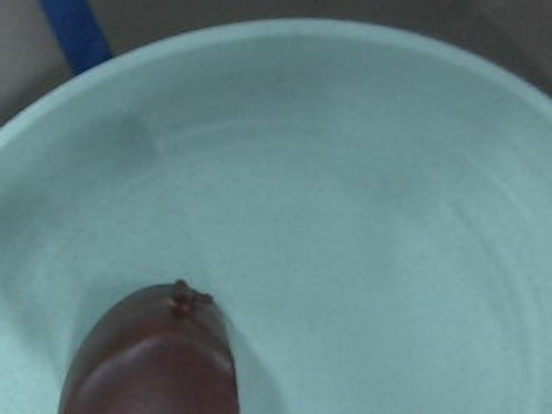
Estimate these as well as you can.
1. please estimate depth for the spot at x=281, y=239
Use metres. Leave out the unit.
0.186
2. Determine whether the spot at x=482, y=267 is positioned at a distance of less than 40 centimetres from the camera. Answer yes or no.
Yes.
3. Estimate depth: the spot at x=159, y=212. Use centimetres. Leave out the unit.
17.8
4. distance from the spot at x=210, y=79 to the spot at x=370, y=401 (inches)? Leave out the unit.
3.6
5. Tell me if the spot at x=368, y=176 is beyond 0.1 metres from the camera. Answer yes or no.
Yes.
